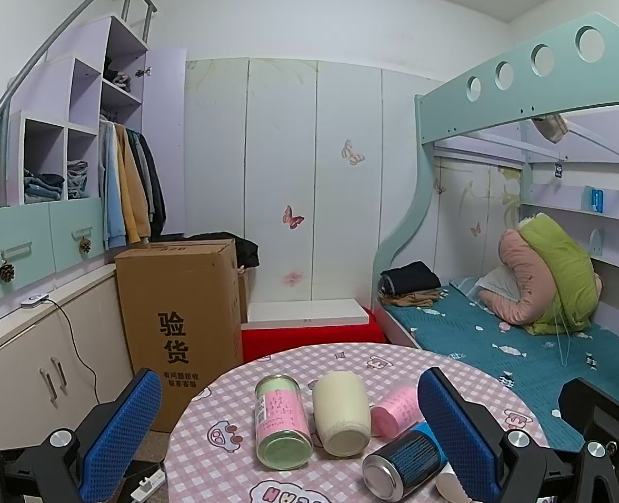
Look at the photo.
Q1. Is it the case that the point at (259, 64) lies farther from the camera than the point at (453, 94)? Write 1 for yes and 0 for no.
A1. 1

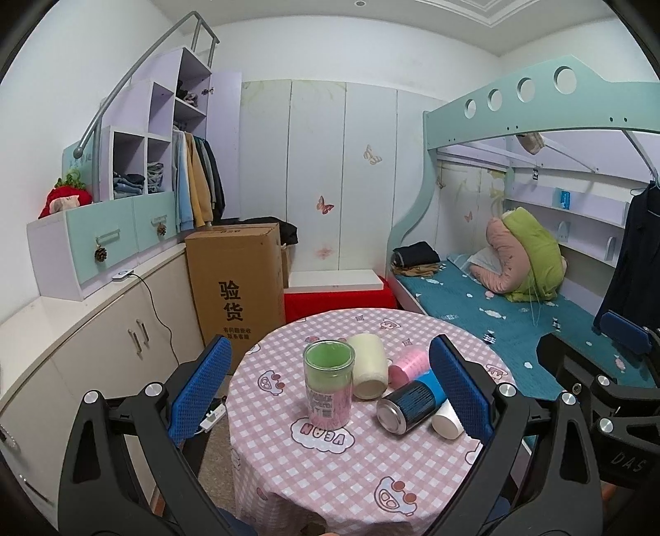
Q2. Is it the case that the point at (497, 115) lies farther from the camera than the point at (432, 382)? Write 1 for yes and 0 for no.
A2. 1

